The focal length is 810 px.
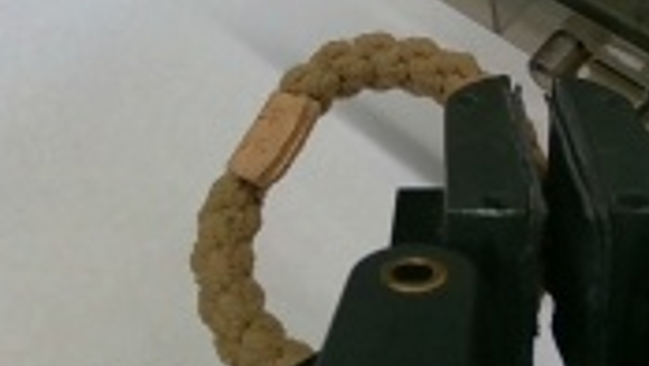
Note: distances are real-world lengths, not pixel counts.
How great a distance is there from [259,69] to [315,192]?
2.20 inches

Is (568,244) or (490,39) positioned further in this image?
(490,39)

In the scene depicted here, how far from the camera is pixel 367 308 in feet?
0.219

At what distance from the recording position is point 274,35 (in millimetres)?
296

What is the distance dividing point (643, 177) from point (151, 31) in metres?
0.260

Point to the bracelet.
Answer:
(274, 136)

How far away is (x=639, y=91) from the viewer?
155 mm

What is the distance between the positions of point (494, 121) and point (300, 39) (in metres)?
0.211

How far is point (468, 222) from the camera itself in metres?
0.074

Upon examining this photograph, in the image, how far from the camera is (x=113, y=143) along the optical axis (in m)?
0.288

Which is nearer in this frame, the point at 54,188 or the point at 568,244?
the point at 568,244

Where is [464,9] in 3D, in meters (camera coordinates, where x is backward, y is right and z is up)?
(-0.192, 0.034, 0.042)

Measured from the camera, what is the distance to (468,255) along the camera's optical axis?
2.97 inches

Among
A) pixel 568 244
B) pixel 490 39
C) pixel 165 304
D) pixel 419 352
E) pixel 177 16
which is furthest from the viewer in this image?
pixel 177 16

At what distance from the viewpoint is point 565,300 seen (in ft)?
0.275

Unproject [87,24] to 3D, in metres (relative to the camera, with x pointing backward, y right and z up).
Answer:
(-0.320, -0.088, 0.061)

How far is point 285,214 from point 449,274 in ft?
0.623

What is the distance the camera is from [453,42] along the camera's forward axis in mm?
277
